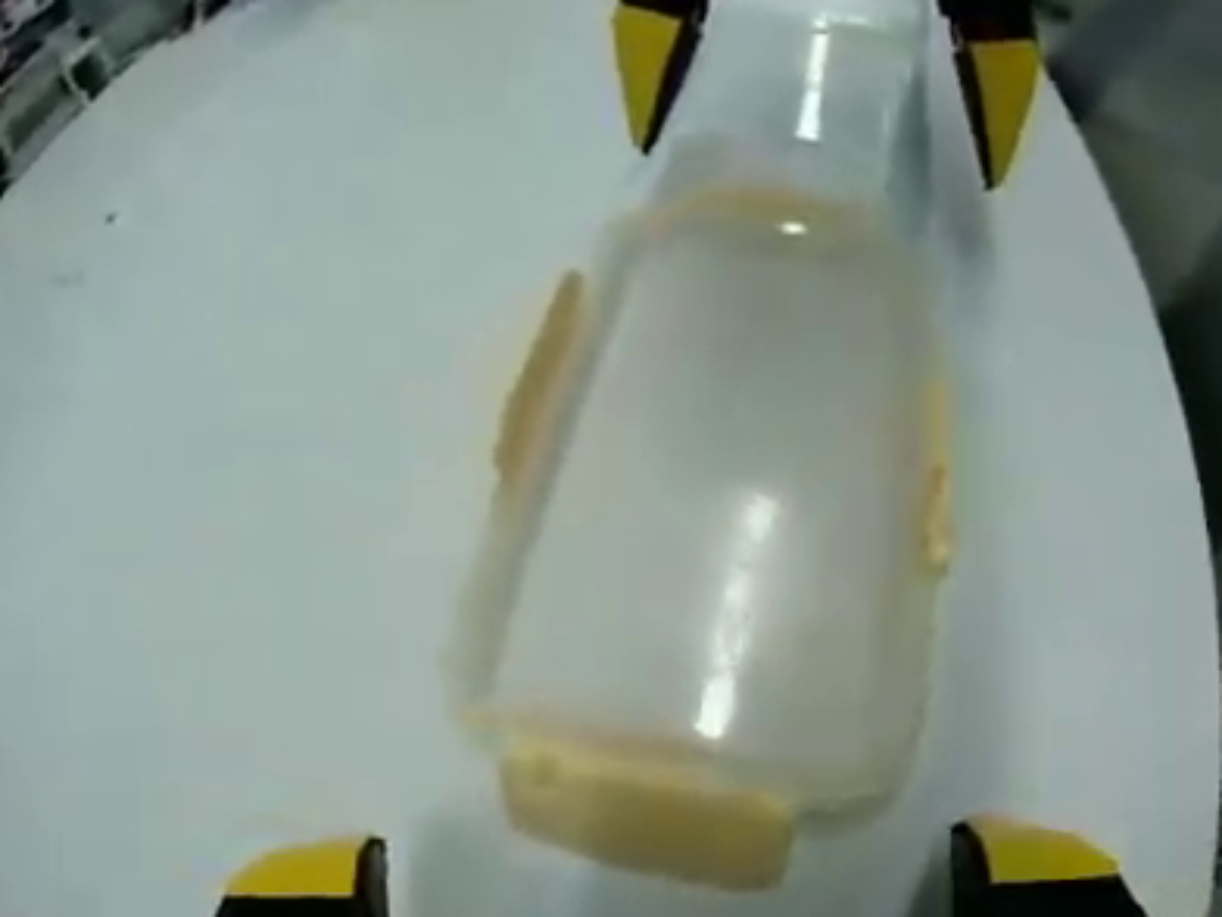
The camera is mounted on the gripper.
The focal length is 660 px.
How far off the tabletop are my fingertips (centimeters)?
2.0 centimetres
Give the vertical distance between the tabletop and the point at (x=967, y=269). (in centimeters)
0.0 centimetres
